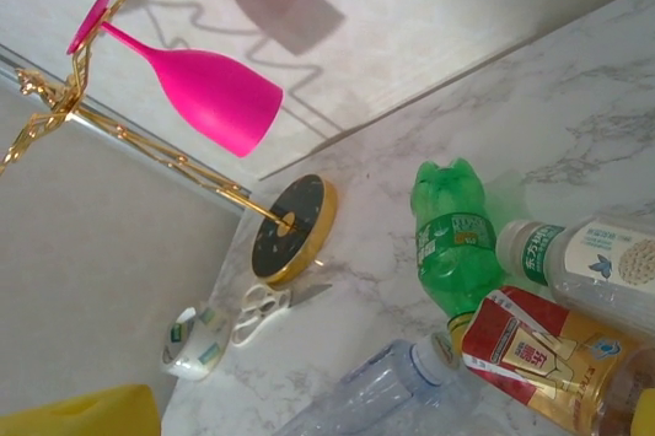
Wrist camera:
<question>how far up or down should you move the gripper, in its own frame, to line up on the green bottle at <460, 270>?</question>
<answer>down 9.4 cm</answer>
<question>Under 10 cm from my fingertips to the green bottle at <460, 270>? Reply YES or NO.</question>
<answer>NO</answer>
